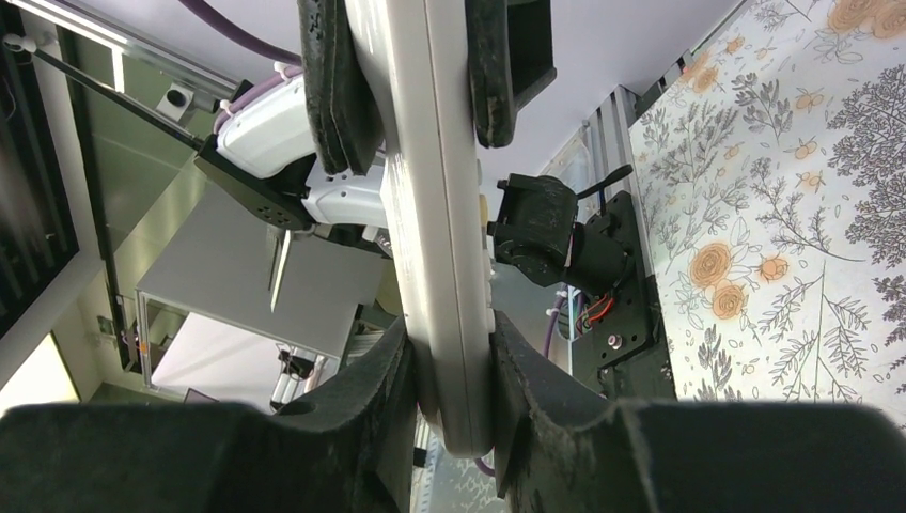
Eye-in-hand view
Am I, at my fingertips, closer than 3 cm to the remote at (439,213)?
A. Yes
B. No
B. No
